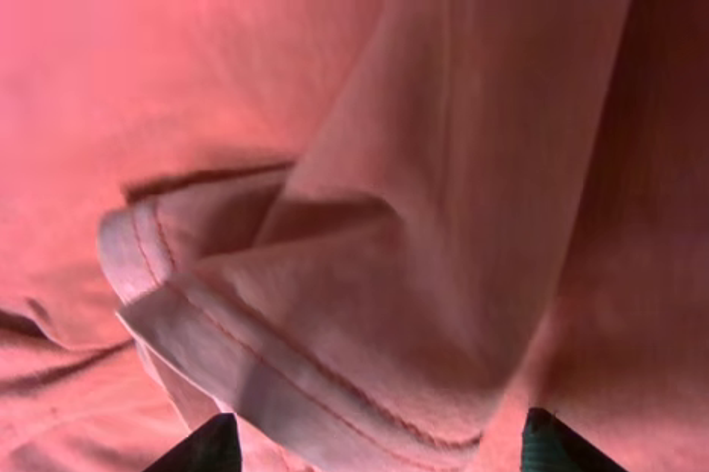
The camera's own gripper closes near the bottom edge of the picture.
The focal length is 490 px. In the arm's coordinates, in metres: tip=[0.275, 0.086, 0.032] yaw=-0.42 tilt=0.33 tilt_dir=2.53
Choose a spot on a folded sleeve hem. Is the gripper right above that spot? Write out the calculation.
Folded sleeve hem: at (307, 378)
Where the gripper would land: (377, 451)
Error right in the picture ≈ -0.016 m
Error up in the picture ≈ 0.011 m
Picture right, in the arm's axes = (cos(yaw), sin(yaw)) = (cos(-0.42), sin(-0.42)) = (0.913, -0.408)
Picture up, in the arm's axes = (-sin(yaw), cos(yaw)) = (0.408, 0.913)
Move = error right * picture right + error up * picture up = -0.016 * (0.913, -0.408) + 0.011 * (0.408, 0.913) = (-0.010, 0.017) m
Goal = tip + move = (0.275, 0.086) + (-0.010, 0.017) = (0.265, 0.103) m
Length of the move = sqrt((-0.010)^2 + 0.017^2) = 0.01972 m
Lined up (within 0.02 m)? 0.01972 < 0.02, so yes
